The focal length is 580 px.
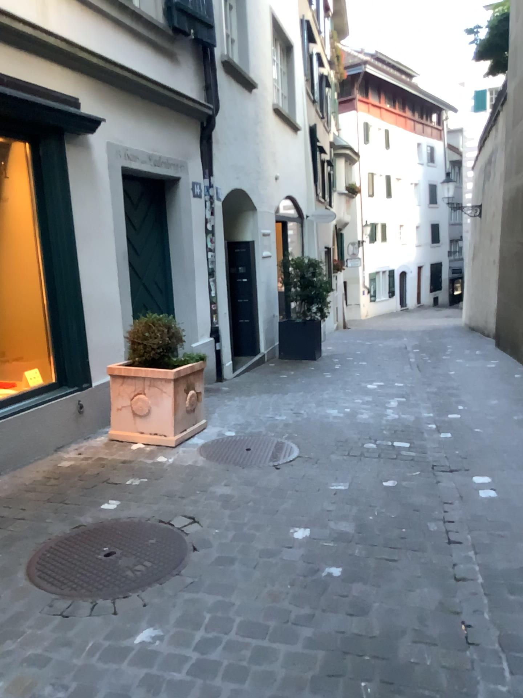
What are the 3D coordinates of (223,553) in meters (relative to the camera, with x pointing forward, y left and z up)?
(2.56, 0.16, -0.94)

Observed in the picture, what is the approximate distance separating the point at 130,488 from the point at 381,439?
1.92 meters

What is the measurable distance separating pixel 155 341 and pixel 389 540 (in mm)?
2256

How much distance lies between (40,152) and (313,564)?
3.23 metres

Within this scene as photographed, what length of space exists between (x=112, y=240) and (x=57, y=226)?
675mm

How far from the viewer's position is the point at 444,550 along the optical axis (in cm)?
255

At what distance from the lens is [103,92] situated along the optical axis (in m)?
4.50

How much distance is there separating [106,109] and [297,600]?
391 centimetres

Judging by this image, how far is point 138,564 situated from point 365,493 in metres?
1.33

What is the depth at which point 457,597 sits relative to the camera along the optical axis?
2.18m

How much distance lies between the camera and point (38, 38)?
380 centimetres

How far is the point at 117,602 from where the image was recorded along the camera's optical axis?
86.3 inches

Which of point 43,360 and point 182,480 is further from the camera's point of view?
point 43,360

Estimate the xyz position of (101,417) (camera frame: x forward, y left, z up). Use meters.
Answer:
(4.48, 1.24, -0.59)

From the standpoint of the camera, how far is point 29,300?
450 centimetres

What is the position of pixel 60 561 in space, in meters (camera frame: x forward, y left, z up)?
(2.52, 0.88, -0.96)

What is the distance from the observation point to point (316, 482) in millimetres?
3410

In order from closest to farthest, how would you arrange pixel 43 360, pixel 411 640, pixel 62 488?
pixel 411 640 → pixel 62 488 → pixel 43 360

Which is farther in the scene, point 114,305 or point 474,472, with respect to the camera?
point 114,305

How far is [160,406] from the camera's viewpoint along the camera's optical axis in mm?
4125

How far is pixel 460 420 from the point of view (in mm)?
4844

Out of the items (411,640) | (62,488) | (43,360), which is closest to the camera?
(411,640)
